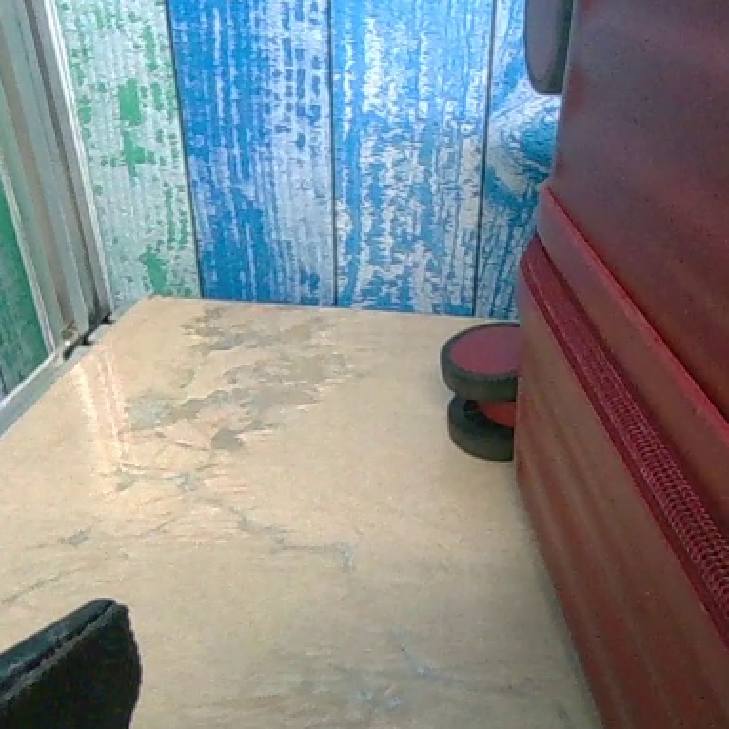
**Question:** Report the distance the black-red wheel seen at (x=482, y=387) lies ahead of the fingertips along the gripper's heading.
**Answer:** about 225 mm

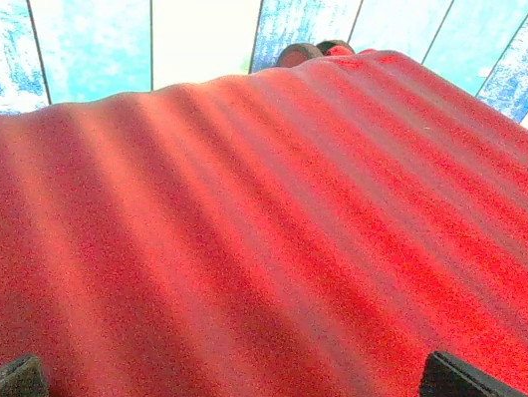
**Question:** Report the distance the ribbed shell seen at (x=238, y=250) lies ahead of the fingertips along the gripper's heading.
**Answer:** about 47 mm

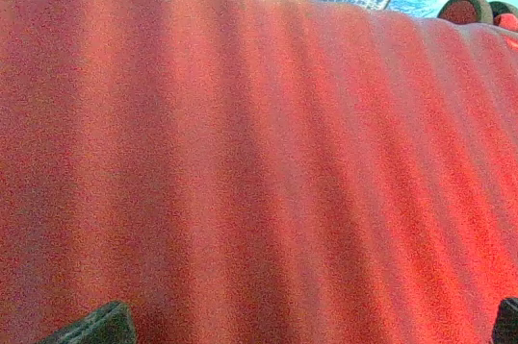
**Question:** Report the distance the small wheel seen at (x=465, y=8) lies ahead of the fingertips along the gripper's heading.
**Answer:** about 259 mm

